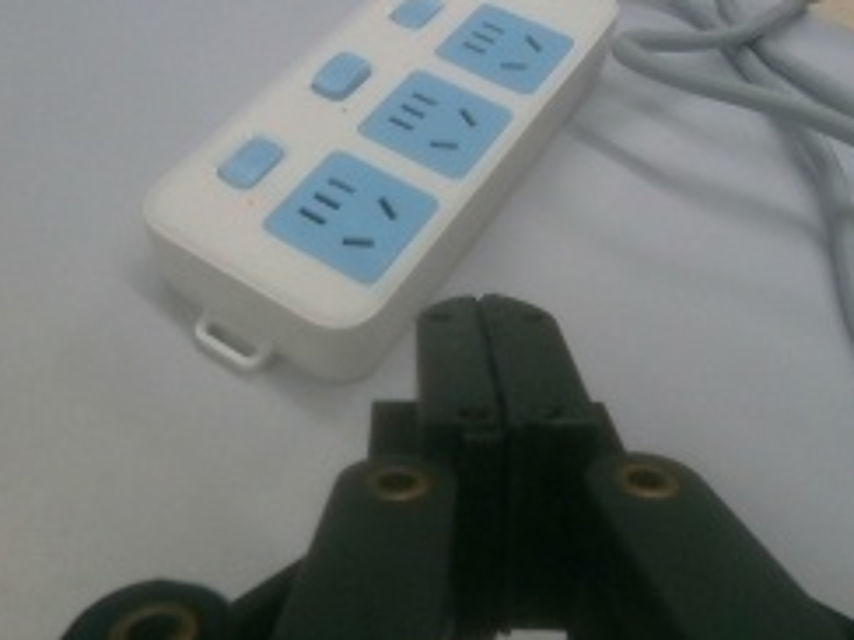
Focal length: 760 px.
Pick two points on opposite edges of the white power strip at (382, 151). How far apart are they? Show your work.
Actual size ≈ 7.3 cm
Opposite edges: (287, 74), (477, 229)
Size in pixels = sqrt((477 - 287)^2 + (229 - 74)^2) = 245 px
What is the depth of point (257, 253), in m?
0.188
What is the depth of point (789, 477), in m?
0.197
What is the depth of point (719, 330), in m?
0.221
